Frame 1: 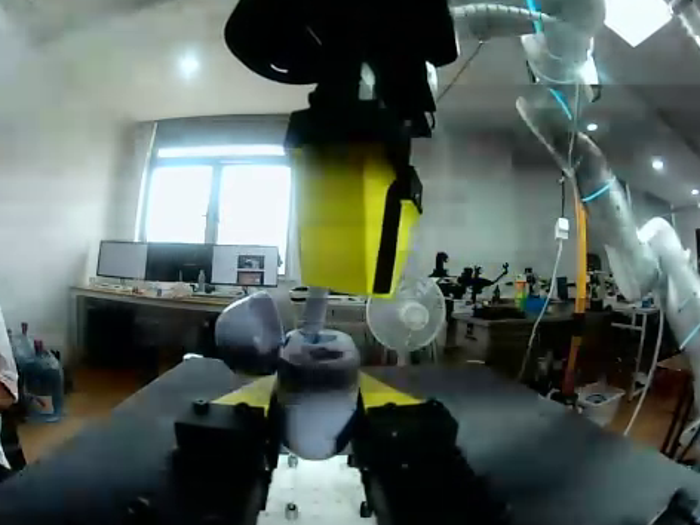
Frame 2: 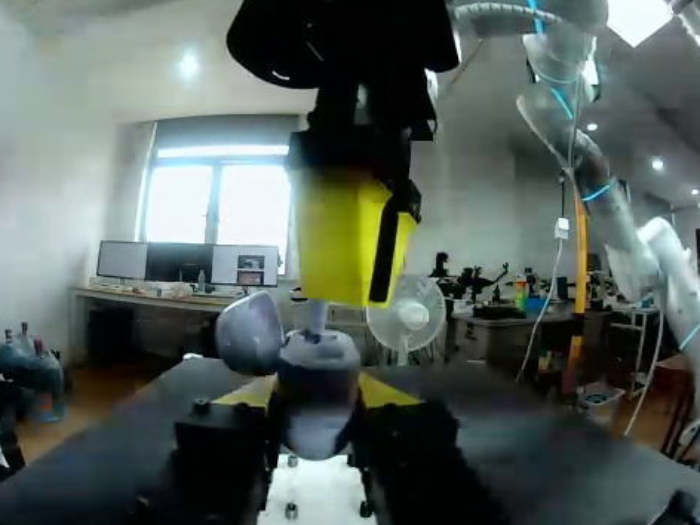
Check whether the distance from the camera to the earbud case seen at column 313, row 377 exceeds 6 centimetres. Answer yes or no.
yes
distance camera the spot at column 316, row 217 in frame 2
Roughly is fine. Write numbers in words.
nine centimetres
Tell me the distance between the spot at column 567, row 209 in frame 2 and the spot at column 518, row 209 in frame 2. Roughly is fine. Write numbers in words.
sixty-seven centimetres
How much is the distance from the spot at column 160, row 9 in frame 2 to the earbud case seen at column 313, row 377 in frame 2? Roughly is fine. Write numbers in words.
two hundred thirty-eight centimetres
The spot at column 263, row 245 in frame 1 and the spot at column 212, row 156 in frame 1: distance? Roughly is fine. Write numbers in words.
one hundred twenty-five centimetres
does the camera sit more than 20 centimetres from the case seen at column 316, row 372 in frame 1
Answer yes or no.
no
